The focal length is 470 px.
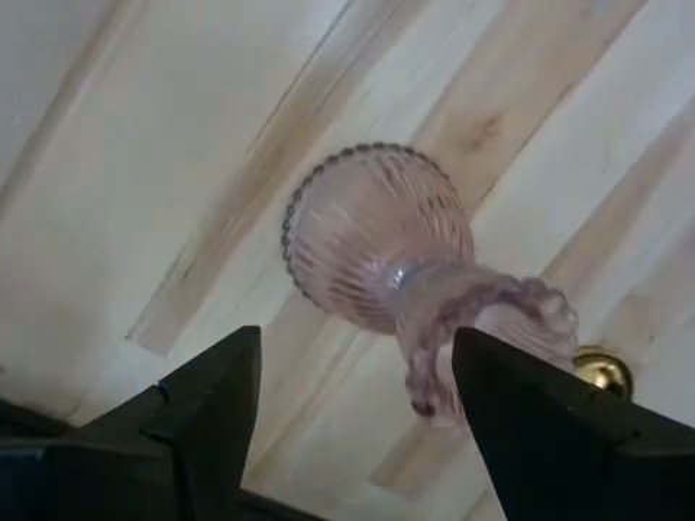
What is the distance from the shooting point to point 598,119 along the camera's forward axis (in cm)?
18.7

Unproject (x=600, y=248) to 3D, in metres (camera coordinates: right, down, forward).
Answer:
(0.110, -0.005, 0.211)

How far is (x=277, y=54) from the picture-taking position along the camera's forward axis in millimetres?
146

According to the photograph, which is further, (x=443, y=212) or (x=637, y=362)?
(x=637, y=362)

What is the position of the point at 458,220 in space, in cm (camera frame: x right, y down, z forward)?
(3.9, -1.4, 17.0)

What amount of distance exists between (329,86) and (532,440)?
0.12 m

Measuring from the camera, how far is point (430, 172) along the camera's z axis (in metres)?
0.17

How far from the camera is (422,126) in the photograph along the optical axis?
0.551 ft

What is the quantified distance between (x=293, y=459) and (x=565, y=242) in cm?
15.2

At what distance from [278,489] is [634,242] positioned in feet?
0.64

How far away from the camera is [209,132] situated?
149 millimetres

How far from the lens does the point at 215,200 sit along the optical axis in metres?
0.16

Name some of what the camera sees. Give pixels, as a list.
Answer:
- pale pink glass holder [407,282]

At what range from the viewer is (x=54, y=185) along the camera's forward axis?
141 millimetres

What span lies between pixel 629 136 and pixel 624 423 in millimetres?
165

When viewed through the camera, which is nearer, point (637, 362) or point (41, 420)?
point (41, 420)

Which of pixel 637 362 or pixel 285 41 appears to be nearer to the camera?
pixel 285 41

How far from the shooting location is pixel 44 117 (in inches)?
5.26
